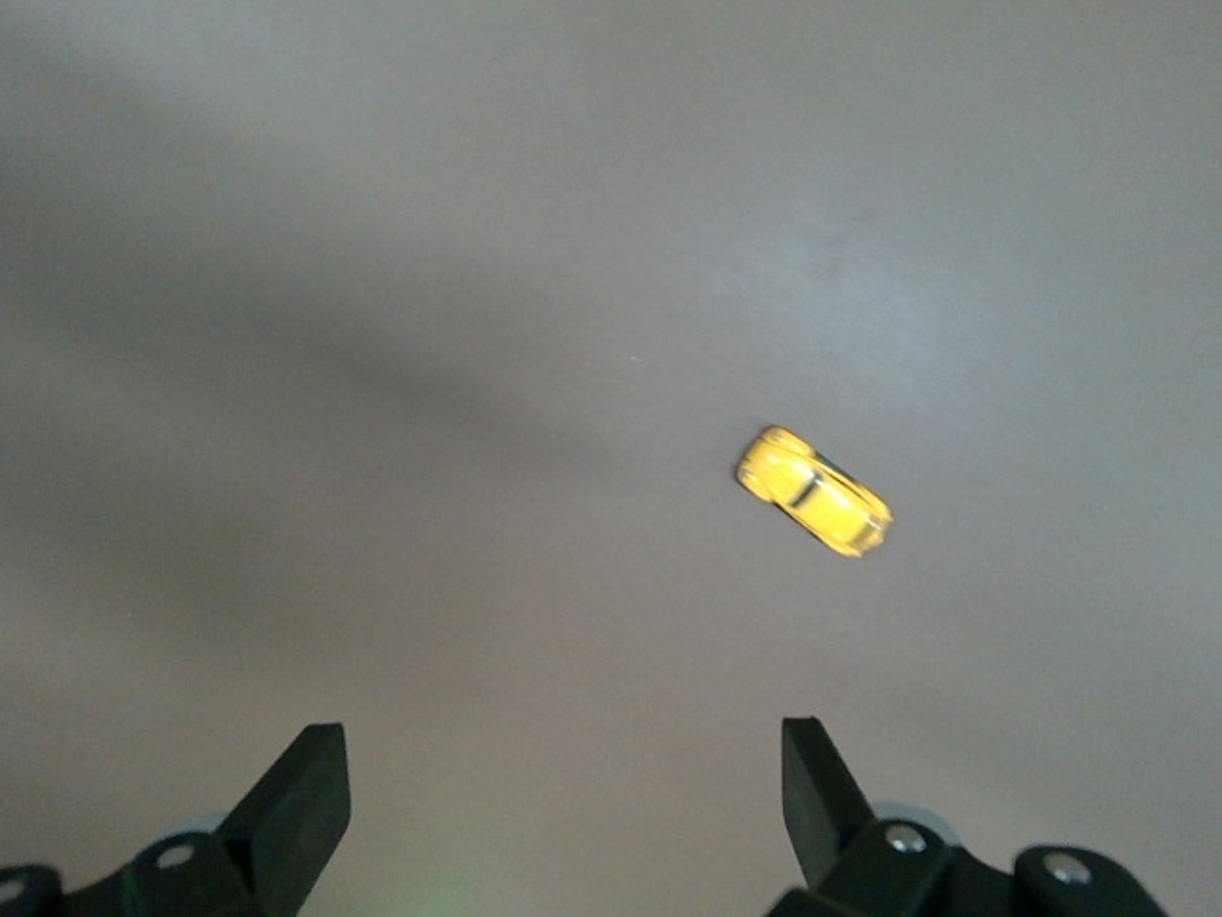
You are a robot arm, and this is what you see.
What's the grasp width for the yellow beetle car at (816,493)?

45 mm or so.

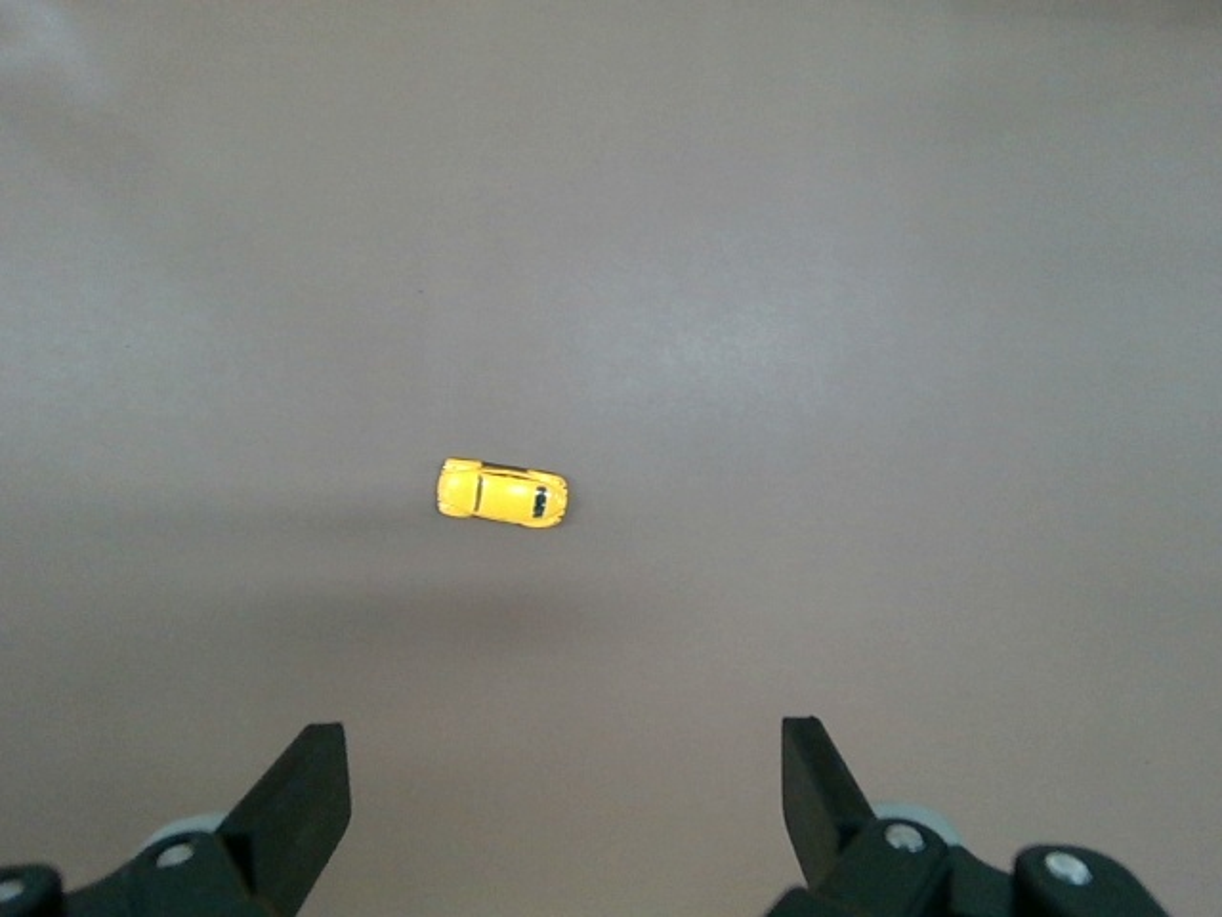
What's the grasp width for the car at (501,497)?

43 mm or so.

